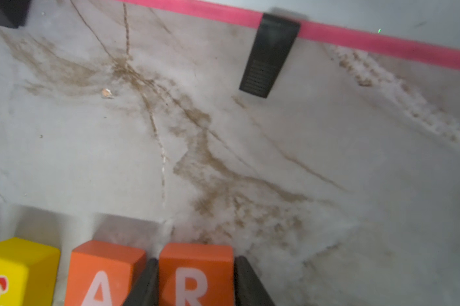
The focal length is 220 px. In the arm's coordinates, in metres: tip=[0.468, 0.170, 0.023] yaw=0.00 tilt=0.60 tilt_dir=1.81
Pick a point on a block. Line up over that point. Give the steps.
Block: at (98, 285)
Where the gripper would land: (199, 270)
Error right in the image ≈ -0.039 m
Error up in the image ≈ -0.004 m
Image right, in the arm's axes = (cos(yaw), sin(yaw)) = (cos(0.00), sin(0.00)) = (1.000, 0.000)
Image up, in the arm's axes = (-sin(yaw), cos(yaw)) = (0.000, 1.000)
Move = error right · image right + error up · image up = -0.039 · (1.000, 0.000) + (-0.004) · (0.000, 1.000) = (-0.039, -0.004) m
New position = tip + move = (0.468, 0.170) + (-0.039, -0.004) = (0.429, 0.166) m
Distance to move = √((-0.039)² + (-0.004)²) = 0.039 m
Lined up to begin with (within 0.02 m)? 0.039 ≥ 0.02, so no
